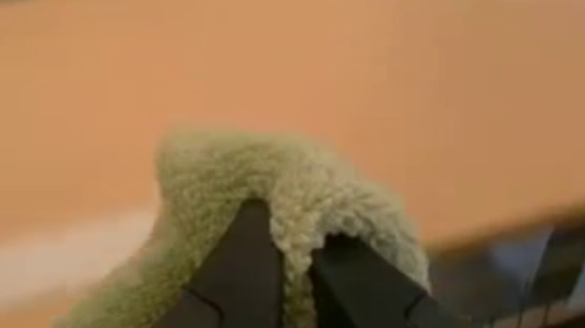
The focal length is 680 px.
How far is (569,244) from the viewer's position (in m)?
0.761

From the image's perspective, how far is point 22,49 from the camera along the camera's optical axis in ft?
3.097

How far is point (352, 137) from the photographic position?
2.689 ft

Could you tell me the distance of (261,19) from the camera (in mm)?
1045

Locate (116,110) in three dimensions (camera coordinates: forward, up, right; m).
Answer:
(0.833, 0.067, -0.221)

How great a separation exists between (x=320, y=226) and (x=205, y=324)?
32 mm

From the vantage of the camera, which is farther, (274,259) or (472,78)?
(472,78)

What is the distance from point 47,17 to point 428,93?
1.922 feet

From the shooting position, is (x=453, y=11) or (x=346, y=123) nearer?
(x=346, y=123)

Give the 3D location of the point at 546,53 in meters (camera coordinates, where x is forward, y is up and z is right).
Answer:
(1.002, 0.157, 0.353)

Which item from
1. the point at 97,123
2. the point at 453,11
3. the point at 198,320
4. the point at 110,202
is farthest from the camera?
the point at 453,11

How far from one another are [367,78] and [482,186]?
0.237m

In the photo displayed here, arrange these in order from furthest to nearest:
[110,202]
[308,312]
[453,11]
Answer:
1. [453,11]
2. [110,202]
3. [308,312]

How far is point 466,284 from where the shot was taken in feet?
2.331

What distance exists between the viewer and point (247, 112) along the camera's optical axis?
0.844 metres

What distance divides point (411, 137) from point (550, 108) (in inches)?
7.78

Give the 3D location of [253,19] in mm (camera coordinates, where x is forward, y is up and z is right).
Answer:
(1043, 223, -62)

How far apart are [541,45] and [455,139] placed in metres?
0.295

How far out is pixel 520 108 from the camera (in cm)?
89.0

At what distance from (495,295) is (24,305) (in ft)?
1.488

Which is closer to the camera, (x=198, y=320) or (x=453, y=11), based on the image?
(x=198, y=320)

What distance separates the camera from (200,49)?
0.963 metres

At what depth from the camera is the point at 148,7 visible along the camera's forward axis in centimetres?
105.9
